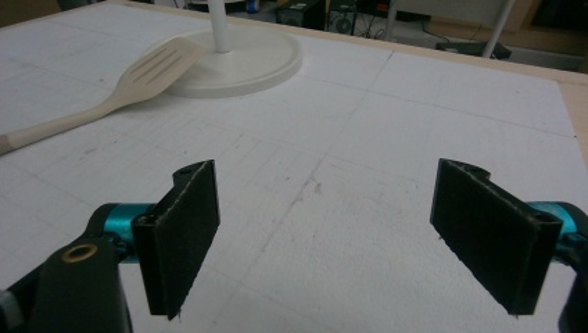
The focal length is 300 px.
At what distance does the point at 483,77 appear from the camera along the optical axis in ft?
1.195

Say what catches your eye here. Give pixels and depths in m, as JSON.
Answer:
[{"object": "spatula", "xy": [139, 77], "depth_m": 0.331}]

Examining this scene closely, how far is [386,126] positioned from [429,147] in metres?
0.044

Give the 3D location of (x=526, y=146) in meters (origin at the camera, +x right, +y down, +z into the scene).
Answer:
(0.204, -0.017, 0.262)

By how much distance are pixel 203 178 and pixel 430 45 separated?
8.121 ft

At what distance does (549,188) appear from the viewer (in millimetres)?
225

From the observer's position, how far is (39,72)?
0.378m

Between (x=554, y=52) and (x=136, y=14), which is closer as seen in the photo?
(x=136, y=14)

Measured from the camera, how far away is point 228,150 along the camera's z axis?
0.259 meters

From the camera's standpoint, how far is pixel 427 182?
230mm

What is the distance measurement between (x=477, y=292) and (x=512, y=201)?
0.405ft

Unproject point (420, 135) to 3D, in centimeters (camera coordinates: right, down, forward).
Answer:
(11.6, -2.8, 27.5)

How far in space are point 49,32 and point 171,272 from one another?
61.2cm

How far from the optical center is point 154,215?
6.9cm

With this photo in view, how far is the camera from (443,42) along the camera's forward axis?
7.244ft

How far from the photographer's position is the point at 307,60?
40.0cm

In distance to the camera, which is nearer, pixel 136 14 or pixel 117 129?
pixel 117 129

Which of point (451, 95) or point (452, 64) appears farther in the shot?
point (452, 64)
